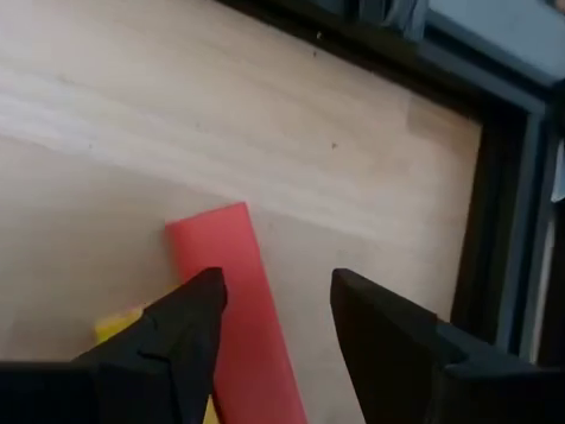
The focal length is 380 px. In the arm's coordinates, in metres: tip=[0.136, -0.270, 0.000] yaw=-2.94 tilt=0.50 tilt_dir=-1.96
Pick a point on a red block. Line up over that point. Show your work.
Red block: pixel (213, 239)
Where the gripper would land: (270, 277)
Error right in the image ≈ -0.019 m
Error up in the image ≈ 0.012 m
Image right, in the arm's axes = (cos(yaw), sin(yaw)) = (cos(-2.94), sin(-2.94)) = (-0.980, -0.200)
Image up, in the arm's axes = (-sin(yaw), cos(yaw)) = (0.200, -0.980)
Move = error right × image right + error up × image up = -0.019 × (-0.980, -0.200) + 0.012 × (0.200, -0.980) = (0.021, -0.008) m
Target = tip + move = (0.136, -0.270) + (0.021, -0.008) = (0.157, -0.278) m
Length of the move = √(0.021² + (-0.008)²) = 0.022 m
Lined up before the move (within 0.02 m)? 0.022 ≥ 0.02, so no
